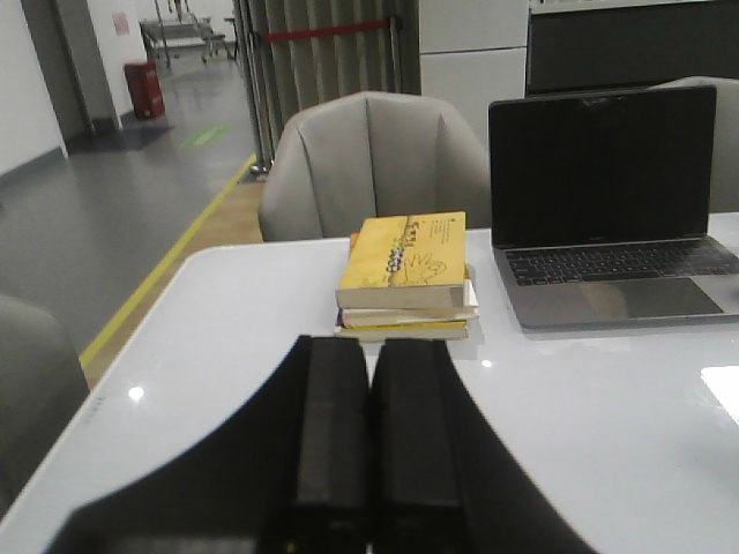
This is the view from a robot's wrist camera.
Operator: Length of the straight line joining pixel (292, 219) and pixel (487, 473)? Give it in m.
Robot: 1.053 m
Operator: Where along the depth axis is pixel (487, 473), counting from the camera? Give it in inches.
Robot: 3.0 in
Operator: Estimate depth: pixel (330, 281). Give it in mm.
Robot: 804 mm
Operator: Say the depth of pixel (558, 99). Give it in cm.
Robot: 76.8 cm
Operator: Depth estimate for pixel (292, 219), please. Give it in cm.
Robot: 111.2 cm
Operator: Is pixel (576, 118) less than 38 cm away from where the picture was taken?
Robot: no
